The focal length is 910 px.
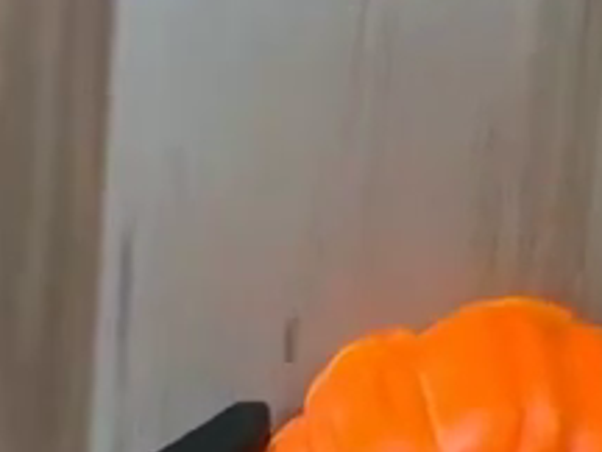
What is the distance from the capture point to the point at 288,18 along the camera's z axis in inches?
4.27

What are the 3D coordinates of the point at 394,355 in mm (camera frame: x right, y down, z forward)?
(9, 13, 90)

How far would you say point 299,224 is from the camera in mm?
111

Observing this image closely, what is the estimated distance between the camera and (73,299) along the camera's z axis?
114 mm

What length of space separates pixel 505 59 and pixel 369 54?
0.053ft

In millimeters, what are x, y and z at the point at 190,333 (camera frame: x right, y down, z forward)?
(-13, 13, 113)

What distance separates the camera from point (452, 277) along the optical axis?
11.0cm

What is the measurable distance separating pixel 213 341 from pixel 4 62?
0.04m

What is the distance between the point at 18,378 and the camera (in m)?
0.12

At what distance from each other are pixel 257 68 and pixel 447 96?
0.02 metres

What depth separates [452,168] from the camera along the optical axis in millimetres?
108

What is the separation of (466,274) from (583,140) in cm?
2.2

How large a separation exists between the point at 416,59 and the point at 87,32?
0.126 feet

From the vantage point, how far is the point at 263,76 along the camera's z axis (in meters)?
0.11

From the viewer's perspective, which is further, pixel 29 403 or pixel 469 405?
pixel 29 403

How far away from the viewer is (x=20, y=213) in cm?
11.4

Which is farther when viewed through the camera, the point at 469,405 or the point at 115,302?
the point at 115,302

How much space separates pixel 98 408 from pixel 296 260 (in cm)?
3.1

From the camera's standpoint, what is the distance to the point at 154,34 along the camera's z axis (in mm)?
110

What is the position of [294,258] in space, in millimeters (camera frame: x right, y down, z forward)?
(-1, 4, 111)
